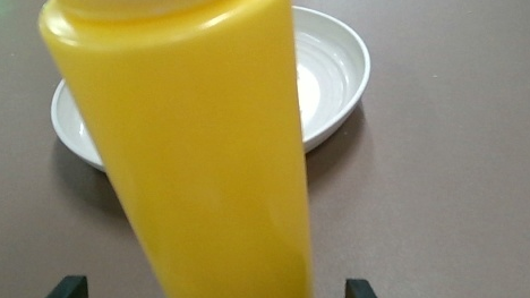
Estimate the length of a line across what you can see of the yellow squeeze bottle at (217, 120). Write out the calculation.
Real size ≈ 4.2 cm
Edges: (89, 131), (298, 114)
Size in the image = √((298 - 89)² + (131 - 114)²) = 210 px
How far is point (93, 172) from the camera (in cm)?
25.1
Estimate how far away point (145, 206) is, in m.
0.09
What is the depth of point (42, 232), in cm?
21.8
